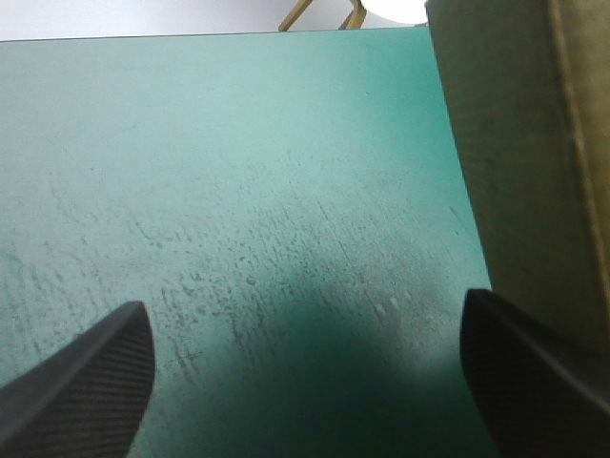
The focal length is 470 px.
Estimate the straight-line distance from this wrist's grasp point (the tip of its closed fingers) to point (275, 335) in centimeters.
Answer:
29.9

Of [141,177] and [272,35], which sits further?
[272,35]

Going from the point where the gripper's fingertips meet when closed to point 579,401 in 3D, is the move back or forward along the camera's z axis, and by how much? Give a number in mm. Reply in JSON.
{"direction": "back", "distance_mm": 47}

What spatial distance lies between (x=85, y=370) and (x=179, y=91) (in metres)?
0.480

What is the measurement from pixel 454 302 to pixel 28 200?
40.6 cm

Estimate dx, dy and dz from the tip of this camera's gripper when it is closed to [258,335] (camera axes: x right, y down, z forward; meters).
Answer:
(-0.038, 0.079, 0.282)

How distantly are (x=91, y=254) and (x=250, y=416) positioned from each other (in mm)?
182

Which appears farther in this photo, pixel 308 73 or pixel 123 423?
pixel 308 73

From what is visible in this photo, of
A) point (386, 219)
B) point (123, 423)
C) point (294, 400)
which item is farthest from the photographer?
point (386, 219)

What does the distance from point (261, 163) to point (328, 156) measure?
0.294 feet

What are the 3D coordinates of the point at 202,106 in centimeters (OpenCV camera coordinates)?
(-11.1, -11.1, 53.0)

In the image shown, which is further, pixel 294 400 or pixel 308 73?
pixel 308 73

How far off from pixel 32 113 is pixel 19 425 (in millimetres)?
444

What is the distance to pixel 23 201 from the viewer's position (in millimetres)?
394

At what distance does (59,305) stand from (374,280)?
280 mm

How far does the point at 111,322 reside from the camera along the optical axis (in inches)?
4.16

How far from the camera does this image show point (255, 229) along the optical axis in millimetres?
465

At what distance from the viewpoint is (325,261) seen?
469 millimetres

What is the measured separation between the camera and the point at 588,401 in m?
0.071

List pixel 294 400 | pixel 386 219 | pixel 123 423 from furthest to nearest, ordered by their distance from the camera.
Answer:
pixel 386 219, pixel 294 400, pixel 123 423

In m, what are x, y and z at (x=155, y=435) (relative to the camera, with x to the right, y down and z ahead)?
(-0.102, 0.162, 0.334)

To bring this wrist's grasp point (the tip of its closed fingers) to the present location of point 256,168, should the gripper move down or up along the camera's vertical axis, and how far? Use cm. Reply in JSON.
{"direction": "up", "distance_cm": 7.2}

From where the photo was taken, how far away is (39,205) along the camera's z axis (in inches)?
15.64

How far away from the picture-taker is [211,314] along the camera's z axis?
1.307ft

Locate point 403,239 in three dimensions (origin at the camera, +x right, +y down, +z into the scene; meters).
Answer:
(0.113, 0.038, 0.521)

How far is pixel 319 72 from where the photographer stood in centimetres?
65.4

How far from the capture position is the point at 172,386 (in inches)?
14.00
